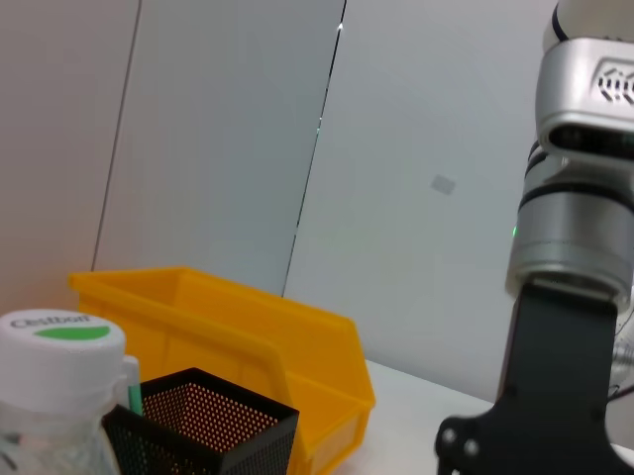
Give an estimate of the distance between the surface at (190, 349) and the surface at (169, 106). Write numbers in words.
twenty-seven centimetres

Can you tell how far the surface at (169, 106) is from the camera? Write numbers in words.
fifty-nine centimetres

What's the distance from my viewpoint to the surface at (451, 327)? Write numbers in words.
eighty-four centimetres

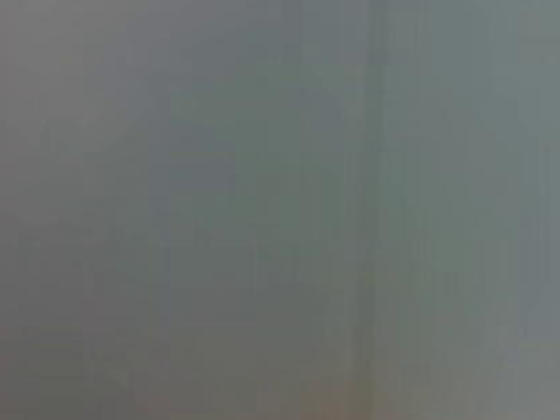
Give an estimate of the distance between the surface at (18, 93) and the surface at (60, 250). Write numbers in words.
seven centimetres

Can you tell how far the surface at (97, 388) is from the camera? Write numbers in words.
thirty-seven centimetres

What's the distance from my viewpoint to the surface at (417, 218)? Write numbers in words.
fifty-seven centimetres

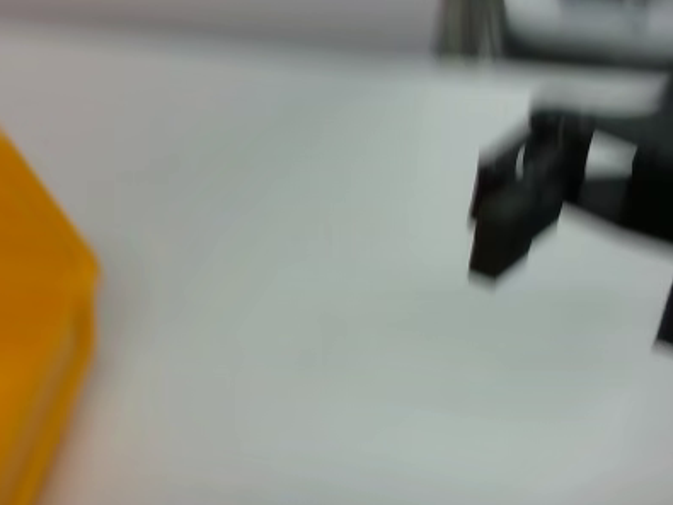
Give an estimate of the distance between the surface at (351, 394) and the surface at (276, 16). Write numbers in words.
thirty-seven centimetres

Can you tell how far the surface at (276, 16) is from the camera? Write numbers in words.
seventy-one centimetres

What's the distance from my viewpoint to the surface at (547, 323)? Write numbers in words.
forty-six centimetres

